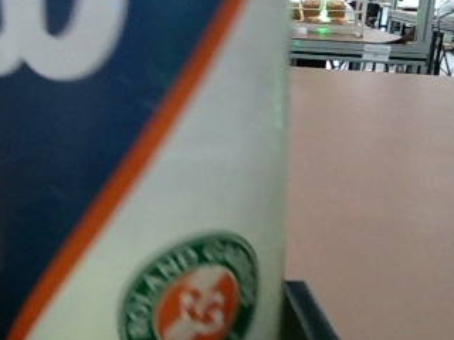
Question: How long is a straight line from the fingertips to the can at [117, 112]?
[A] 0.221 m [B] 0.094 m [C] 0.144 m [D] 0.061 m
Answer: B

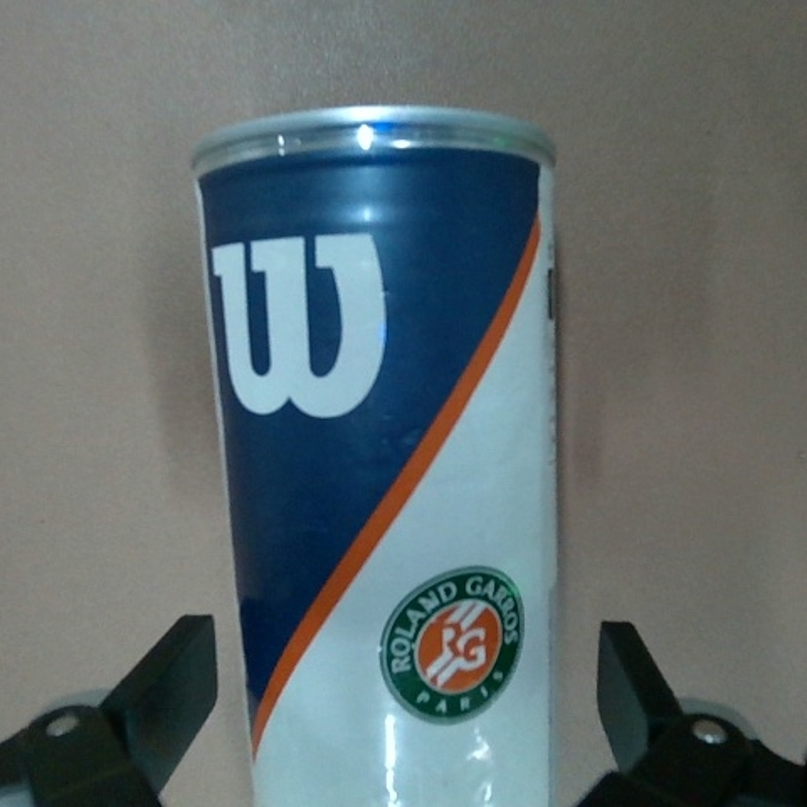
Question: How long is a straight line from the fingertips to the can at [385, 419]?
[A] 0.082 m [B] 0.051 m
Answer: A

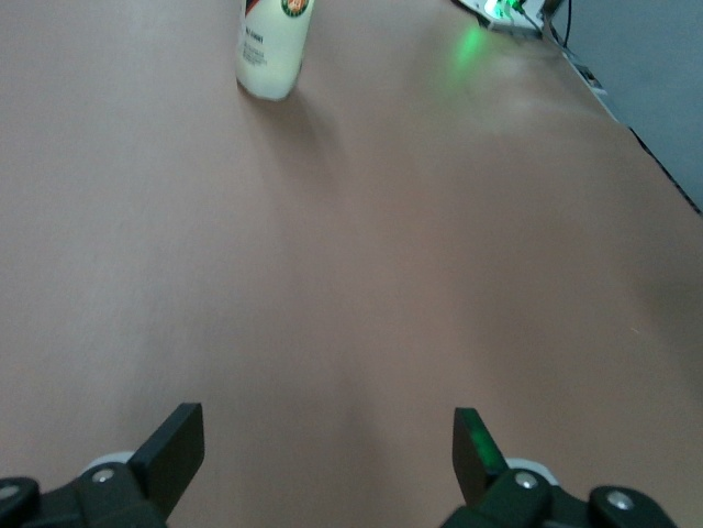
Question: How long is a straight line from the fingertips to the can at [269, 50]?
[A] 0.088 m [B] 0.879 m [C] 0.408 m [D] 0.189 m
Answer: C

